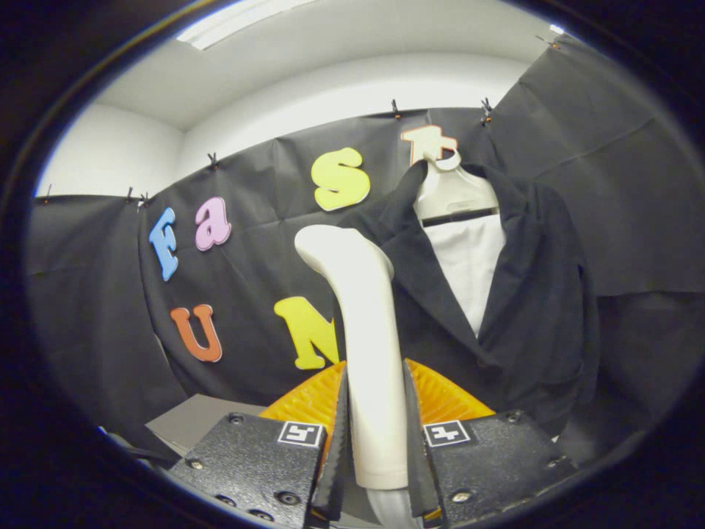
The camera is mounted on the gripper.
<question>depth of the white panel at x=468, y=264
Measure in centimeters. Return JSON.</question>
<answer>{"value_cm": 29.7}</answer>
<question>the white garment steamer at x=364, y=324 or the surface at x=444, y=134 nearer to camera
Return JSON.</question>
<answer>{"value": "white garment steamer at x=364, y=324"}</answer>
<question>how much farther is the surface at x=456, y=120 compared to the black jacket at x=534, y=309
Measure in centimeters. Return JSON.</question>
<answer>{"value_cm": 48.1}</answer>
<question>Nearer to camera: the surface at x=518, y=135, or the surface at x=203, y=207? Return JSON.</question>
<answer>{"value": "surface at x=518, y=135"}</answer>
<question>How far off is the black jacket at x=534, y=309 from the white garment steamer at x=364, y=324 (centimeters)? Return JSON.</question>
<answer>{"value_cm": 27.8}</answer>
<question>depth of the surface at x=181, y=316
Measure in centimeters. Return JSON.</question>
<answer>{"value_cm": 87.0}</answer>
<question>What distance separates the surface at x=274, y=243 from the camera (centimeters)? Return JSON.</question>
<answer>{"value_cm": 78.6}</answer>
